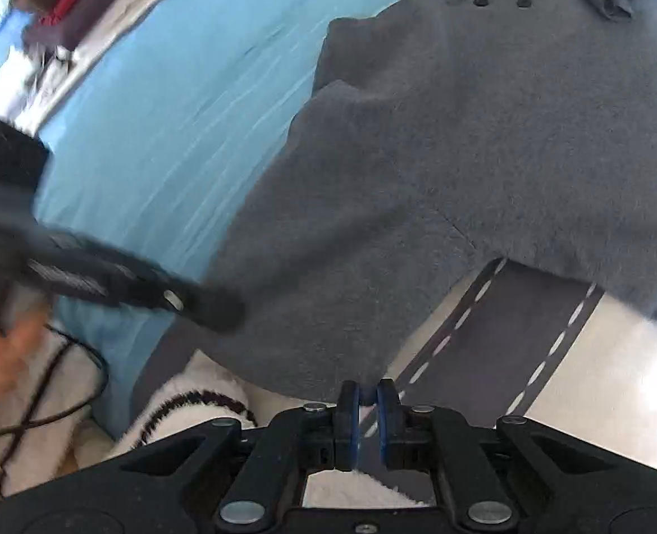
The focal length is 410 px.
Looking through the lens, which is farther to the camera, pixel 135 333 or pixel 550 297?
pixel 135 333

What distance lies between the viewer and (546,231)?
188 mm

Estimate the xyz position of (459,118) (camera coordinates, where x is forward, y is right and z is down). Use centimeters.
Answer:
(23.0, 7.5, -8.9)

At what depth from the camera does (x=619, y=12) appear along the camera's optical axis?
8.80 inches

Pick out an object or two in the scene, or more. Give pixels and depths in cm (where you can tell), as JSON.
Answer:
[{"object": "grey button-neck shirt", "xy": [539, 131], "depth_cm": 20.9}, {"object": "blue striped sheet", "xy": [174, 104], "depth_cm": 40.3}, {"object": "cable", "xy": [65, 414]}]

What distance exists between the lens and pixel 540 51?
0.23 meters

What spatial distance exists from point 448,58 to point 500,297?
0.531 ft

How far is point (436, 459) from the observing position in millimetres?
75

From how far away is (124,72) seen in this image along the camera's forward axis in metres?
0.52

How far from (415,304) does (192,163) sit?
23.3 centimetres

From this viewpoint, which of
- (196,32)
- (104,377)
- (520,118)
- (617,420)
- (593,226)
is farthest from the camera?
(196,32)

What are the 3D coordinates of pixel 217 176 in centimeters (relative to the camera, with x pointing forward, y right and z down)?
(31.5, -8.7, -7.1)

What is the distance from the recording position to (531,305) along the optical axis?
7.18 inches

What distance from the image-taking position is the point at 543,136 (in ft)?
0.68

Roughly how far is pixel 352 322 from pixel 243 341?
0.06 meters

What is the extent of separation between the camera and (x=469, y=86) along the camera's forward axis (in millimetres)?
236

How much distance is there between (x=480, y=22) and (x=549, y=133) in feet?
0.38

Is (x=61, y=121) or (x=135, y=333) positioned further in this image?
(x=61, y=121)
